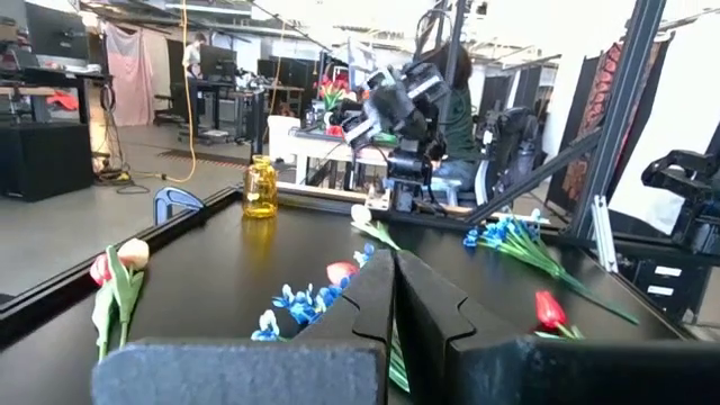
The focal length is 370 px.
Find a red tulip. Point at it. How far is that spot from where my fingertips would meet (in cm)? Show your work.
Where the fingertips would meet: at (396, 269), depth ≈ 11.0 cm
Red tulip: at (335, 269), depth ≈ 47.2 cm
Forward = object depth − fingertip depth = 47.2 − 11.0 = 36.2 cm
Right of the fingertips ≈ -4.4 cm
Down from the fingertips ≈ 6.3 cm
Distance = √(forward² + right² + down²) = √(36.2² + (-4.4)² + 6.3²) = 37.0 cm
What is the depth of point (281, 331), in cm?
38.0
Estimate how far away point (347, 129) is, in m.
0.620
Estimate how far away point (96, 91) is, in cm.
387.4
